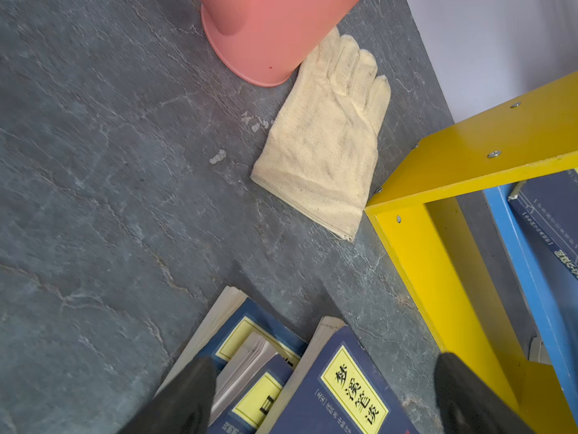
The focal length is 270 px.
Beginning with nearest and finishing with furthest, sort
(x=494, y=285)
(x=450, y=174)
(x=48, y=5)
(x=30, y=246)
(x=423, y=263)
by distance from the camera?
(x=30, y=246)
(x=48, y=5)
(x=450, y=174)
(x=423, y=263)
(x=494, y=285)

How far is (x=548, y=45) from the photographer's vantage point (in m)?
0.39

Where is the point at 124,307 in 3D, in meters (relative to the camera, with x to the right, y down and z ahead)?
(-0.105, 0.055, 0.188)

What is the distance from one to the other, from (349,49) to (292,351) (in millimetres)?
328

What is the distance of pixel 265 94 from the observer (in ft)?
0.90

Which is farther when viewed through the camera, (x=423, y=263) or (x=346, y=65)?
(x=423, y=263)

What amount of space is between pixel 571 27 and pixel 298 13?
485 mm

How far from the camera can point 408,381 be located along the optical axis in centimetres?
32.3

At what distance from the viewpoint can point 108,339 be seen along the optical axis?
18.2 centimetres

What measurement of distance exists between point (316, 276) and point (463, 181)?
16.0 centimetres

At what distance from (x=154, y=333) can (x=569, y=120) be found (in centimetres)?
35.0

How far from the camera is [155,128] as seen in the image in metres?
0.21

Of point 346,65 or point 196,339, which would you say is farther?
point 346,65

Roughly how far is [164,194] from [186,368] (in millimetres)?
150

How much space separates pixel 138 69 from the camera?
21.5 centimetres

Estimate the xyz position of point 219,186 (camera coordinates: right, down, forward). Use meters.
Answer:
(-0.056, -0.024, 0.234)

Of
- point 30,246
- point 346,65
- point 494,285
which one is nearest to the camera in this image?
point 30,246

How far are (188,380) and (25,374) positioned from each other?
141 millimetres

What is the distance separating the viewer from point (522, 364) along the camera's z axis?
0.50m

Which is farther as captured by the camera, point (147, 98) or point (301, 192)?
point (301, 192)

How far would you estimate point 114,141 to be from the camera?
20.0 cm

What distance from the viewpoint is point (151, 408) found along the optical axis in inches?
2.85

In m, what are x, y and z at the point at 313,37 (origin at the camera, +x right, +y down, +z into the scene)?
(0.022, -0.137, 0.220)
